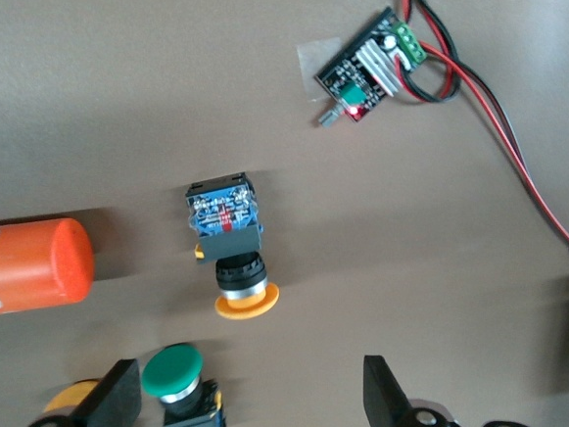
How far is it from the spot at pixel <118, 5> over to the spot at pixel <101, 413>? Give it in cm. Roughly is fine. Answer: 18 cm
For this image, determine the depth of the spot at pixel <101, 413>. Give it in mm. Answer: 114 mm
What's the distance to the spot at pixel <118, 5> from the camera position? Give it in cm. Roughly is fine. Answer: 18 cm
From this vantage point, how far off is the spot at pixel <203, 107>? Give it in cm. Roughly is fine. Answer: 20 cm
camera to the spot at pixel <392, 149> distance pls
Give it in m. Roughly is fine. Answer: 0.23 m
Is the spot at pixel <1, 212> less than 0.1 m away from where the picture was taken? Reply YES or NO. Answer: NO
